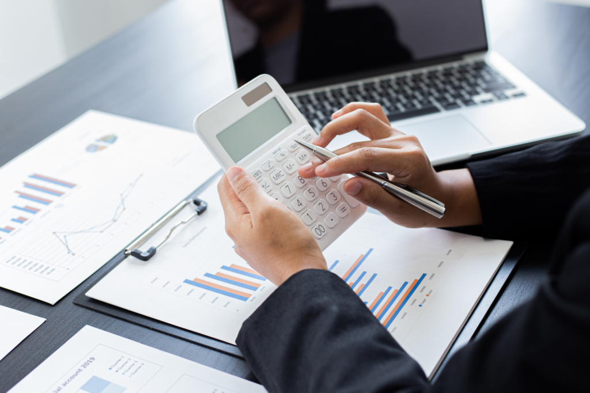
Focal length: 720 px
(1) I'm trying to figure out if the laptop keyboard located at (412, 93) or the calculator located at (276, 155) is closer to the camera. Which?
Solution: calculator
(2) Is the gap between the camera and the white paper located at (387, 262) smaller than 700mm? Return a boolean.
Solution: True
(3) How far off is the laptop keyboard located at (412, 93) from the clipboard located at (236, 352)? In mm, please. Just the number.
Solution: 359
(4) How far does the calculator located at (276, 155) sit from point (455, 287)? In mm, please. Just the number.
Solution: 164
(5) What's the camera depth reading for the clipboard located at (236, 352)? In mm, please. Just the number.
Solution: 478
